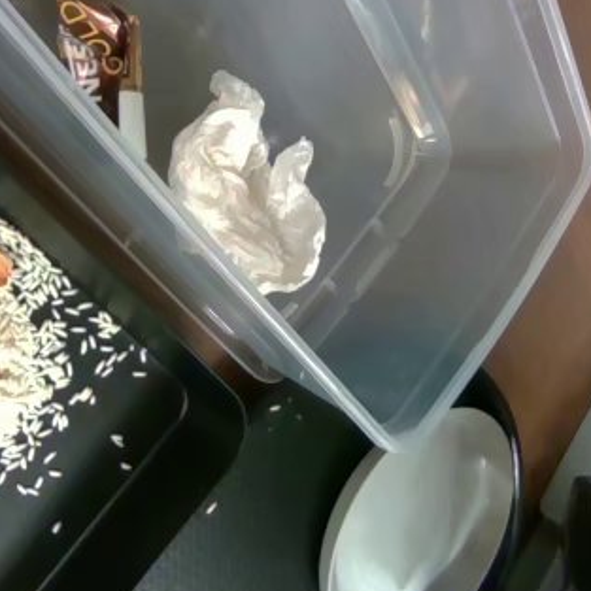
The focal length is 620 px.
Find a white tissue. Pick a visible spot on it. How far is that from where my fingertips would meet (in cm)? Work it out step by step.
Where the fingertips would meet: pixel (263, 512), depth ~ 9.5 cm
White tissue: pixel (250, 199), depth ~ 25.3 cm
Ahead = object depth - fingertip depth = 25.3 - 9.5 = 15.8 cm
Right of the fingertips ~ -0.7 cm
Down from the fingertips ~ -7.4 cm
Total distance = sqrt(ahead**2 + right**2 + down**2) = sqrt(15.8**2 + (-0.7)**2 + (-7.4)**2) = 17.5 cm
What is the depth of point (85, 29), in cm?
21.4
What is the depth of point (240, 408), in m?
0.30
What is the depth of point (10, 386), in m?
0.25
